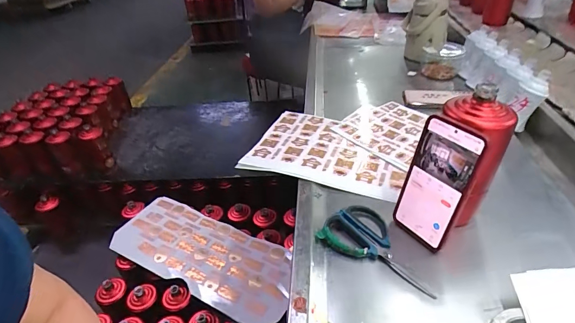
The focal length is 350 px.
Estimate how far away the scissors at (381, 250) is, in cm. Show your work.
Edges: (315, 237), (437, 297)
Actual span across the view ≈ 18.4 cm
Apparent span = sqrt((437 - 315)^2 + (297 - 237)^2) = 136 px
Distance from the camera = focal length * actual span / apparent span = 350 * 18.4 / 136 = 47.4 cm
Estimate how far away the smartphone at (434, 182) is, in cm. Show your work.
Edges: (460, 124), (414, 237)
Actual span across the view ≈ 15.8 cm
Apparent span = sqrt((460 - 414)^2 + (237 - 124)^2) = 122 px
Distance from the camera = focal length * actual span / apparent span = 350 * 15.8 / 122 = 45.3 cm
